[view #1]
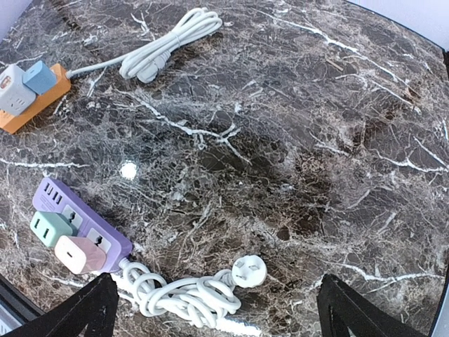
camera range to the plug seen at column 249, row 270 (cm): 22
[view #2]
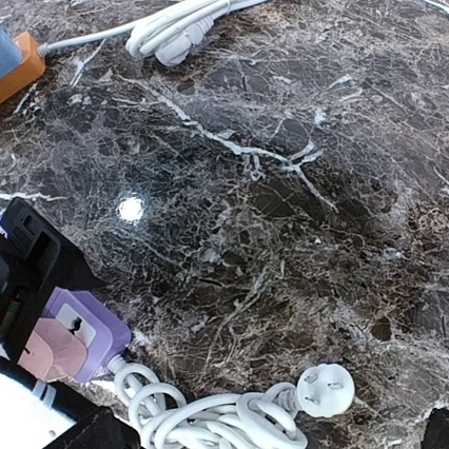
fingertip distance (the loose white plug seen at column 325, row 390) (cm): 11
